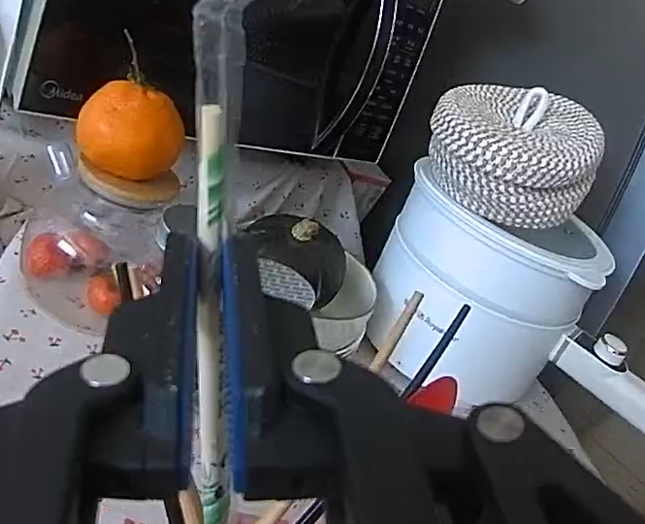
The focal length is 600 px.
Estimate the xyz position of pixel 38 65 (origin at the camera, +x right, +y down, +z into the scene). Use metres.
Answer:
(-0.235, -0.157, 0.435)

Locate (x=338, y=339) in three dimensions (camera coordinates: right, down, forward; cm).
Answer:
(1.5, 6.6, 50.6)

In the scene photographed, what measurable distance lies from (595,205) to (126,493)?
74.1 cm

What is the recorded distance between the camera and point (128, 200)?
41.9 centimetres

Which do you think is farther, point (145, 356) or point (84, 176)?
point (84, 176)

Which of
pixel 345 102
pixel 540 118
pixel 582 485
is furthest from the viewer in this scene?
pixel 345 102

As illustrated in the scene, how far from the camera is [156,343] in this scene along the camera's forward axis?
0.090 metres

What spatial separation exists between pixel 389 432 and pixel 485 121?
1.534 ft

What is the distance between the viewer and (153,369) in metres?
0.086

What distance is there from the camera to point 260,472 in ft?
0.253

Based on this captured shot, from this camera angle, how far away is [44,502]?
59 millimetres

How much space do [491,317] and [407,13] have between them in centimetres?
35.1

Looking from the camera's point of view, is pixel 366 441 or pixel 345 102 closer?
pixel 366 441

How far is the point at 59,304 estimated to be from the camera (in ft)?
1.488

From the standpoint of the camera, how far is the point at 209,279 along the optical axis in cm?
12.0

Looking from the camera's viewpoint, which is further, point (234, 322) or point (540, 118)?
point (540, 118)

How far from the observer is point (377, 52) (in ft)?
2.087

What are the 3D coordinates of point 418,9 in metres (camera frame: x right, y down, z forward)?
(0.119, -0.283, 0.640)

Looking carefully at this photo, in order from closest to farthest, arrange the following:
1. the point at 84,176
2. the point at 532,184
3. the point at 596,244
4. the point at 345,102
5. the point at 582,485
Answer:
the point at 582,485, the point at 84,176, the point at 532,184, the point at 596,244, the point at 345,102

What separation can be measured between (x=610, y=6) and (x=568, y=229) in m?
0.309

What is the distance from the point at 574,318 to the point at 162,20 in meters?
0.484

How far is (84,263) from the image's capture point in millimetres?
448

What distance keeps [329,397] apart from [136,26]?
47.3 centimetres
